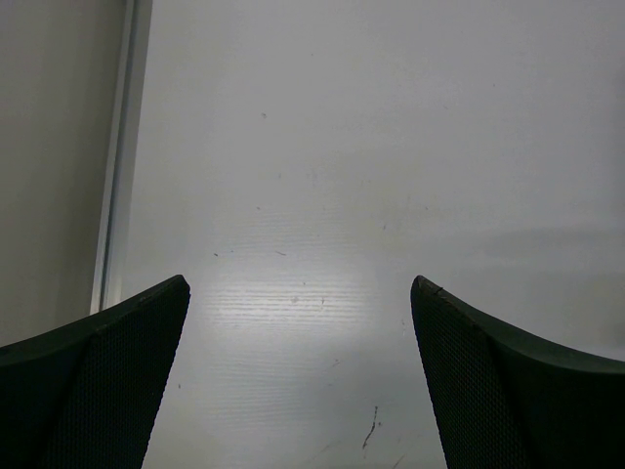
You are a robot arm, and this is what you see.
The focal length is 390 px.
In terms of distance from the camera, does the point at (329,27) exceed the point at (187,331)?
yes
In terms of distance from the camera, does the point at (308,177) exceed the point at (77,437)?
yes
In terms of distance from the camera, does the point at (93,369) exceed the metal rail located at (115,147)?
no
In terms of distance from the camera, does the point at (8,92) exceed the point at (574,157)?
no
